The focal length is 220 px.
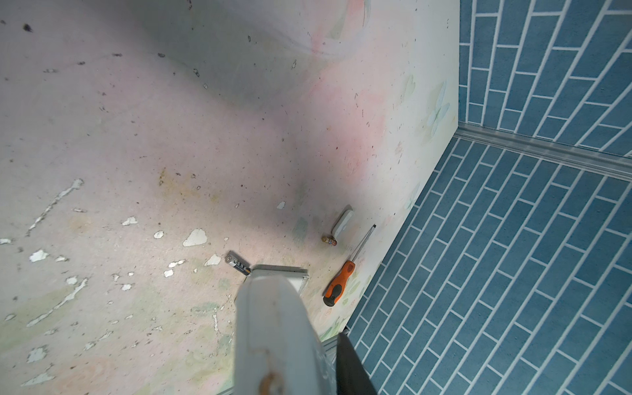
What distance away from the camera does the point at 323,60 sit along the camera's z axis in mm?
224

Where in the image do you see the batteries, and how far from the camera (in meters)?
[237,262], 0.248 meters

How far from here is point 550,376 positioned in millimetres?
514

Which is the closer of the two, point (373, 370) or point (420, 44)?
point (420, 44)

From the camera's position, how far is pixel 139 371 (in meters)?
0.229

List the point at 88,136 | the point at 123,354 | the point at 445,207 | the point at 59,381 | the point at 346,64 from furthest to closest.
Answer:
the point at 445,207
the point at 346,64
the point at 123,354
the point at 59,381
the point at 88,136

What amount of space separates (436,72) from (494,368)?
2.229ft

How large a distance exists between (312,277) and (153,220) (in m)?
0.292

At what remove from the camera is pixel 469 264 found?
2.103 ft

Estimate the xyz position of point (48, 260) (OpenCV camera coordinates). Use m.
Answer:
(-0.166, 0.026, 0.142)

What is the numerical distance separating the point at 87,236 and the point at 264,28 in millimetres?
190

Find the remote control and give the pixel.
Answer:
[298,280]

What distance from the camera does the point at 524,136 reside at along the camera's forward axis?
60.6 centimetres

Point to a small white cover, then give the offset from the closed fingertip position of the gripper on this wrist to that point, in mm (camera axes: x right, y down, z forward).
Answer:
(343, 223), offset (63, -38, 297)

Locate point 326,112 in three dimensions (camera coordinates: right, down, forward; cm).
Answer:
(2.1, -11.2, 25.8)

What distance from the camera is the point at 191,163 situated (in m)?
0.177

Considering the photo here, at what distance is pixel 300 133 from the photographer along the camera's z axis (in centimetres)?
24.4

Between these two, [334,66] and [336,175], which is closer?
[334,66]

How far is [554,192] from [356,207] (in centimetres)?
57.4

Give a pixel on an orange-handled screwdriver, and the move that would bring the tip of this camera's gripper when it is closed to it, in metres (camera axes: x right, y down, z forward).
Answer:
(342, 277), offset (0.076, 0.075, 0.387)

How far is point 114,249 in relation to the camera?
0.165 meters
